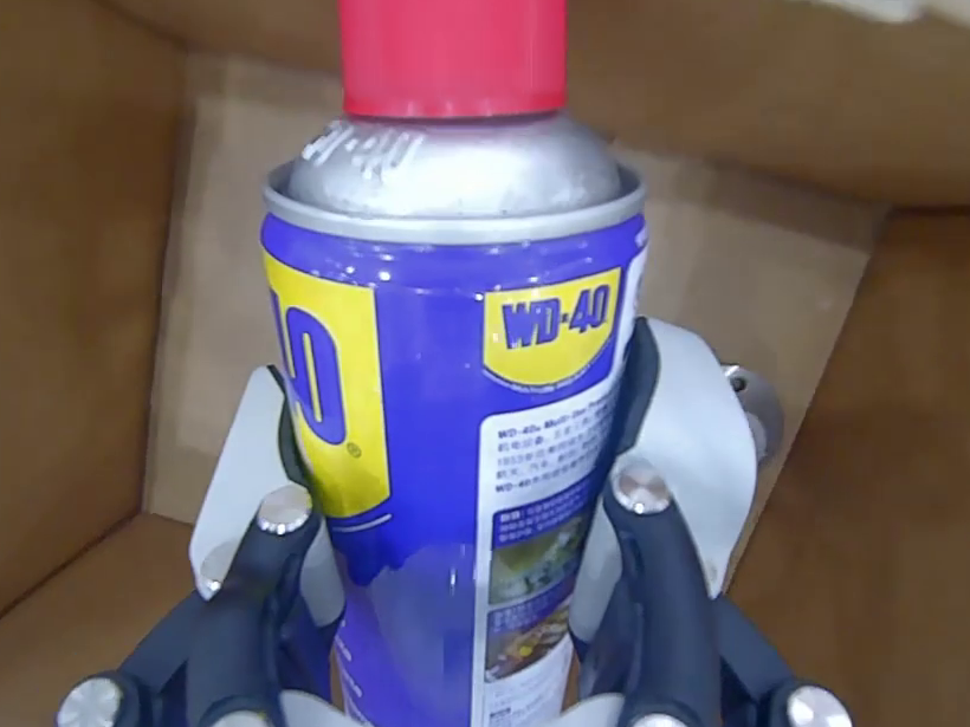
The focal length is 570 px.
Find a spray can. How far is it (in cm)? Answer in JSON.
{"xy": [453, 248], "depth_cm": 7.4}
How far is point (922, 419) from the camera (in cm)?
17.3
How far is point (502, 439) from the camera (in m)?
0.084
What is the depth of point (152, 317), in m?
0.249
